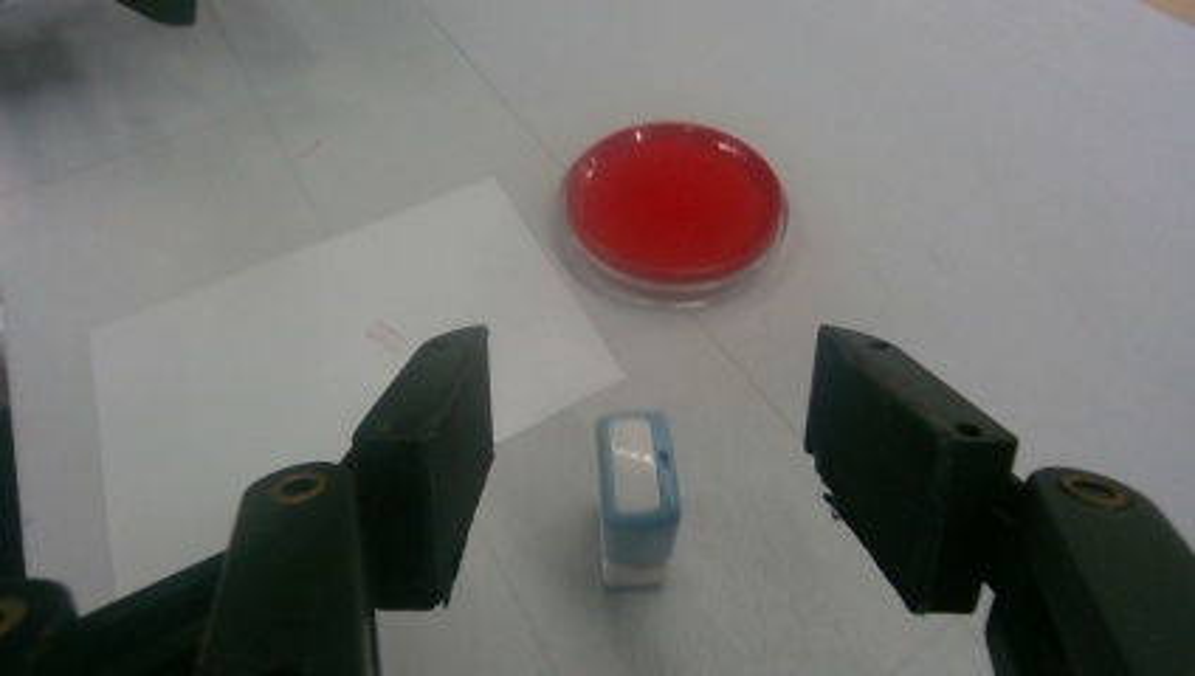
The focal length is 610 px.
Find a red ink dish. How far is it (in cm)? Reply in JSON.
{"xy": [675, 192], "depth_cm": 21.7}
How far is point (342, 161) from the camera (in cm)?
24.8
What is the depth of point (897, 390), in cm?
7.9
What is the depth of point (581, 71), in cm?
27.7
